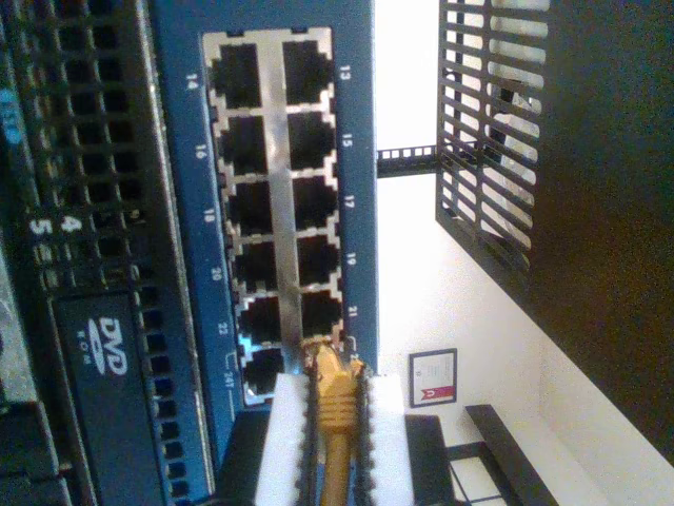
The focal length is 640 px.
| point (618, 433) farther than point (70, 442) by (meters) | 2.793 |
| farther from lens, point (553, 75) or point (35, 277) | point (553, 75) |
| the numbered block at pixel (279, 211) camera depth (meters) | 0.143 |
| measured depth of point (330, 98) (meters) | 0.136 |
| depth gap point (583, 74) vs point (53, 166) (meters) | 0.211 |
